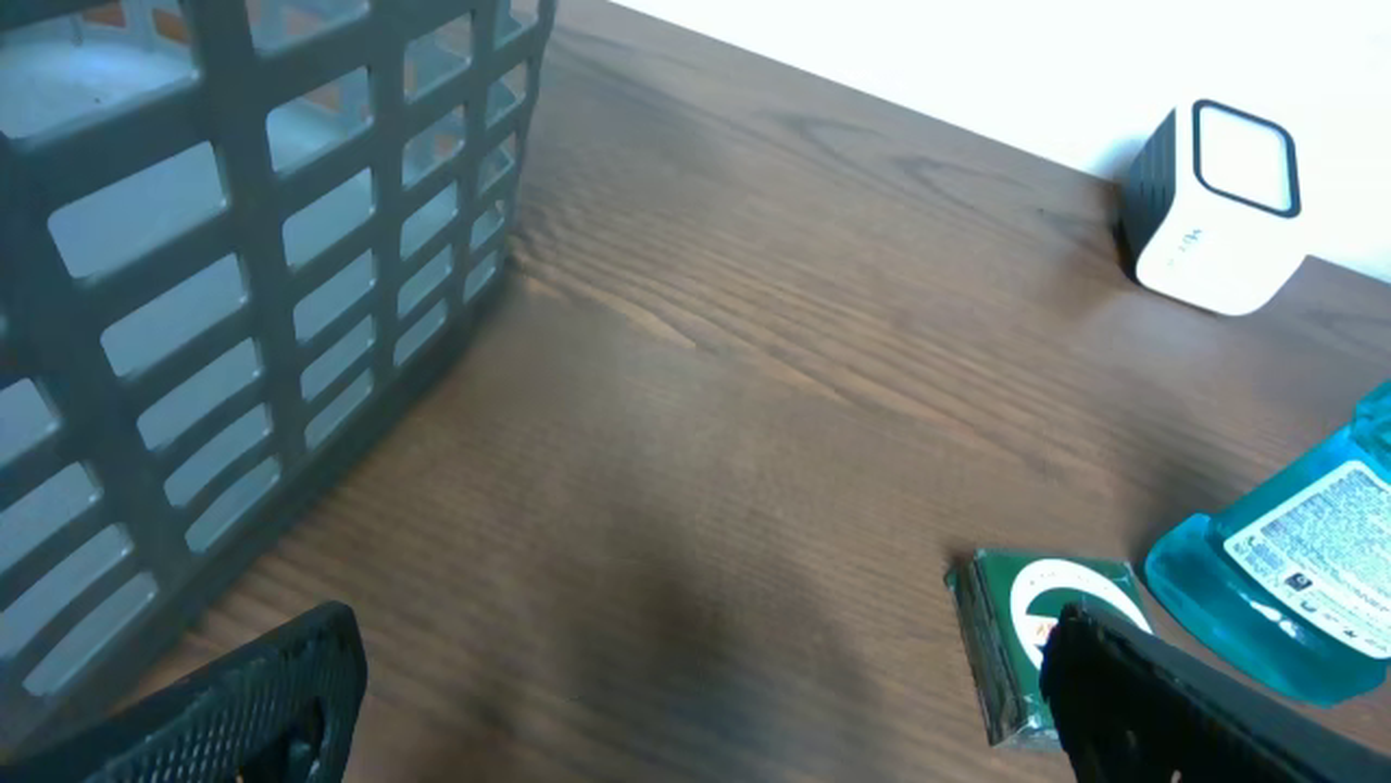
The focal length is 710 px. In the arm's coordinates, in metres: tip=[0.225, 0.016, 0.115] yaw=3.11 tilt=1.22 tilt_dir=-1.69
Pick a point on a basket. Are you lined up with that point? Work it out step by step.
Basket: at (264, 148)
Where the gripper would land if lowered vertically: below the picture
Error right in the picture ≈ -0.079 m
Error up in the picture ≈ 0.071 m
Picture right, in the arm's axes = (cos(yaw), sin(yaw)) = (cos(3.11), sin(3.11)) = (-1.000, 0.032)
Picture up, in the arm's axes = (-sin(yaw), cos(yaw)) = (-0.032, -1.000)
Move = error right · picture right + error up · picture up = -0.079 · (-1.000, 0.032) + 0.071 · (-0.032, -1.000) = (0.077, -0.074) m
Goal = tip + move = (0.225, 0.016) + (0.077, -0.074) = (0.302, -0.058) m
Distance to move = √(0.077² + (-0.074)²) = 0.107 m
Lined up (within 0.02 m)? 0.107 ≥ 0.02, so no
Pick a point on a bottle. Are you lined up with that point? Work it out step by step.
Bottle: at (1268, 575)
Where the gripper would land if lowered vertically: below the picture
Error right in the picture ≈ 0.232 m
Error up in the picture ≈ 0.084 m
Picture right, in the arm's axes = (cos(yaw), sin(yaw)) = (cos(3.11), sin(3.11)) = (-1.000, 0.032)
Picture up, in the arm's axes = (-sin(yaw), cos(yaw)) = (-0.032, -1.000)
Move = error right · picture right + error up · picture up = 0.232 · (-1.000, 0.032) + 0.084 · (-0.032, -1.000) = (-0.235, -0.077) m
Goal = tip + move = (0.225, 0.016) + (-0.235, -0.077) = (-0.010, -0.061) m
Distance to move = √((-0.235)² + (-0.077)²) = 0.247 m
Lined up (within 0.02 m)? 0.247 ≥ 0.02, so no
